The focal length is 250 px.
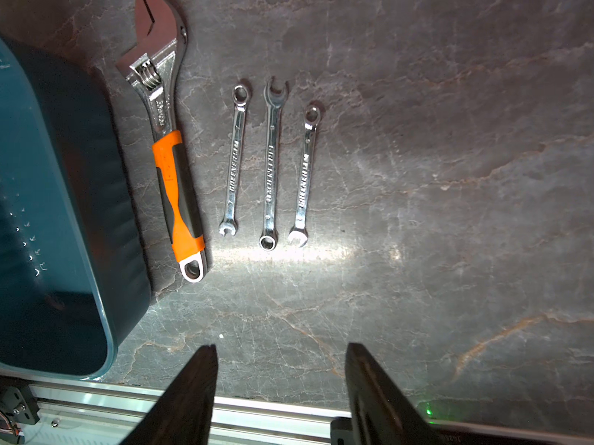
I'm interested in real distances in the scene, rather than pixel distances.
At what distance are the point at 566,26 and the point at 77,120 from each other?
0.969 ft

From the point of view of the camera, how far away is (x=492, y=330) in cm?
21.2

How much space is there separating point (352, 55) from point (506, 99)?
0.097 meters

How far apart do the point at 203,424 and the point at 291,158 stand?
6.01 inches

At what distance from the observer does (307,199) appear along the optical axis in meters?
0.193

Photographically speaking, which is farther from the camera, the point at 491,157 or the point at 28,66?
the point at 491,157

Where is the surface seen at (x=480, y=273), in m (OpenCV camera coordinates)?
(0.135, 0.035, 0.198)

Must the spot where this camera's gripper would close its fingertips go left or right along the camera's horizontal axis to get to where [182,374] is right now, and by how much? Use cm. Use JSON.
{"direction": "left", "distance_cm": 2.9}

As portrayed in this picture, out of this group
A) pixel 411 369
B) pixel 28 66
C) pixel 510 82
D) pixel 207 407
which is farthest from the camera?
pixel 411 369

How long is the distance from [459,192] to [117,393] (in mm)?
422

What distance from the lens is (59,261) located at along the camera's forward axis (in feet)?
0.795

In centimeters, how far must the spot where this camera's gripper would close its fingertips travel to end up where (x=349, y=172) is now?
13.0

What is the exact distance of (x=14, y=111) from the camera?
0.197 meters

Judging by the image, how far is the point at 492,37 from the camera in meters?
0.152

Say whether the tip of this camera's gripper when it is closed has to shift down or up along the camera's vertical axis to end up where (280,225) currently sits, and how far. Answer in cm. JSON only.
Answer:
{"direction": "up", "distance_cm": 4.7}

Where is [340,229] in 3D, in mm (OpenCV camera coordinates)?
(33, 5, 199)

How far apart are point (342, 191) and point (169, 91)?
0.143m

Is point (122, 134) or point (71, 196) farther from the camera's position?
point (122, 134)

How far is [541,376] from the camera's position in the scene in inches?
8.64

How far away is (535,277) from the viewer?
0.194 m

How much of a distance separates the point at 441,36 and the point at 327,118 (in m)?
0.077

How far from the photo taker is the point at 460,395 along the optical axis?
0.235m

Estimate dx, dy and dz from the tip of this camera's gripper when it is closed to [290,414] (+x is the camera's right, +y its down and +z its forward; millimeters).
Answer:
(-1, 142, 175)

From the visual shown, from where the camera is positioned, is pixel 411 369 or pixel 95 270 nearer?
pixel 95 270

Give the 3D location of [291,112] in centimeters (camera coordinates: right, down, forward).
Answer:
(-0.4, -7.3, 17.6)

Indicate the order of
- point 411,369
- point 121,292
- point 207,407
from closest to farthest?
point 207,407, point 121,292, point 411,369

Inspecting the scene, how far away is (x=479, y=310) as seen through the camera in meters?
0.207
